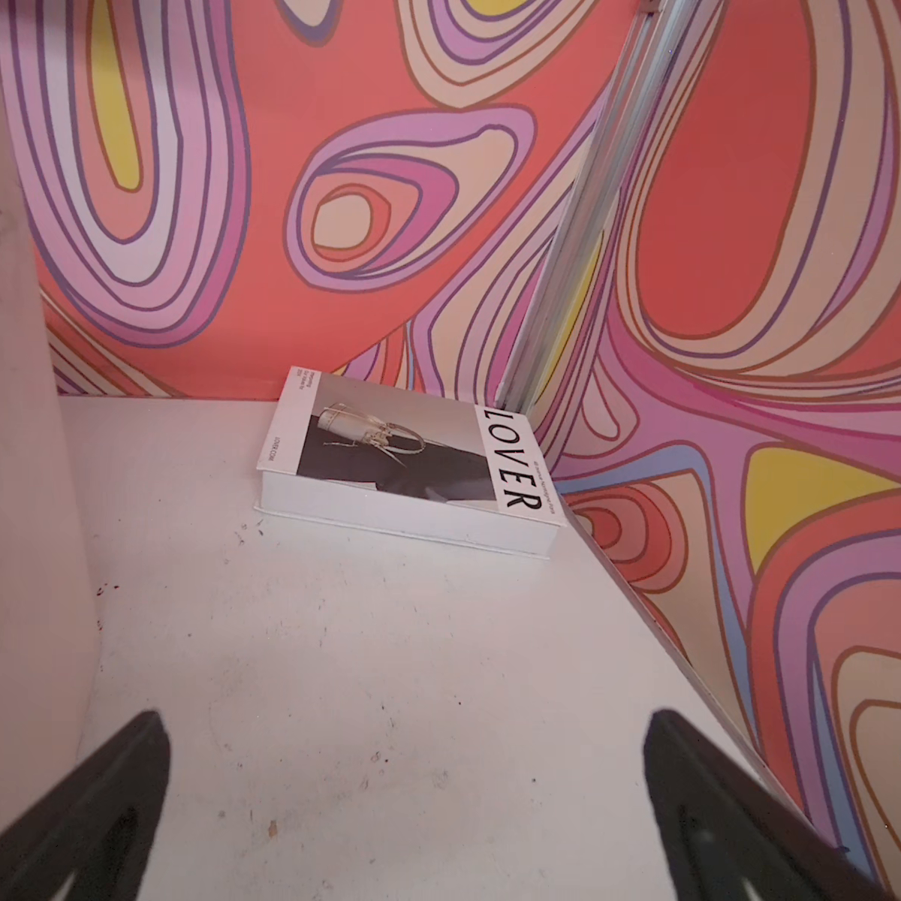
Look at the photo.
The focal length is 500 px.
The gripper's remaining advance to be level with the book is 0.340 meters.
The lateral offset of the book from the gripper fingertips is 0.034 meters left.
